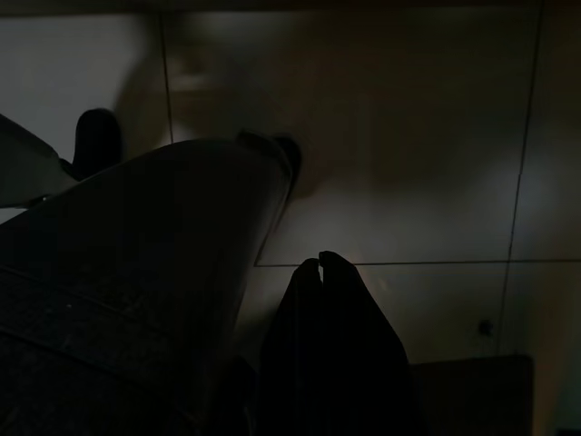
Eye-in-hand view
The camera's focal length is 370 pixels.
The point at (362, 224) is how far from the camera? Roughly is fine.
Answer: Roughly 0.59 metres from the viewpoint.
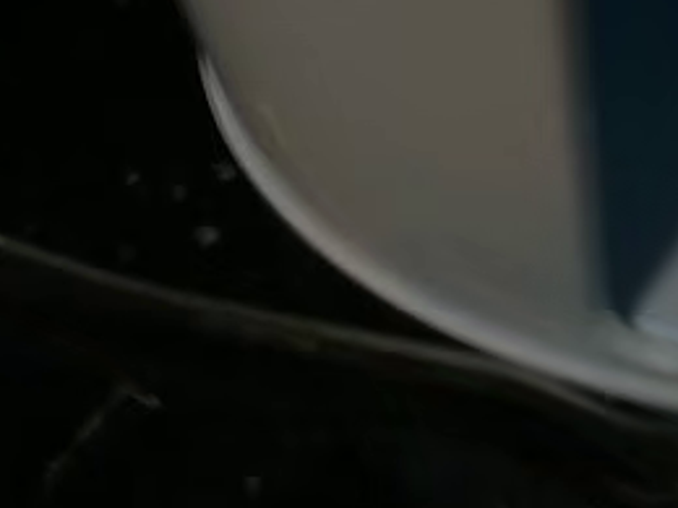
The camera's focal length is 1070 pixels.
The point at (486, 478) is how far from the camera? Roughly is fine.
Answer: Roughly 0.14 metres from the viewpoint.
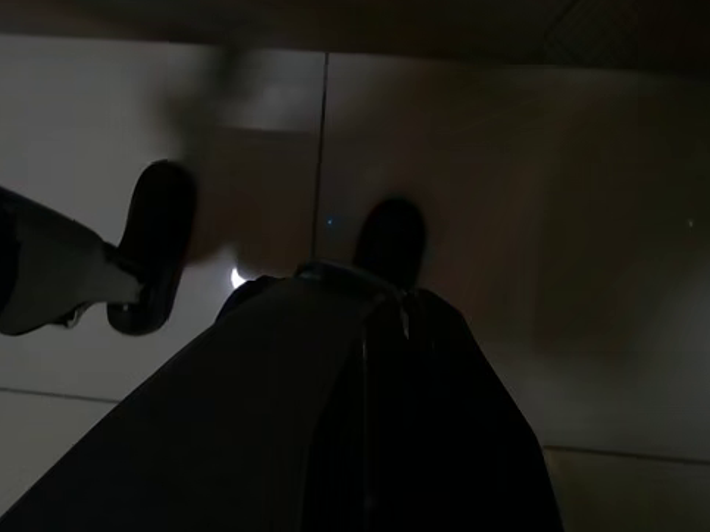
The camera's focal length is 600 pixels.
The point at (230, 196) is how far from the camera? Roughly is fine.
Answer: Roughly 0.61 metres from the viewpoint.
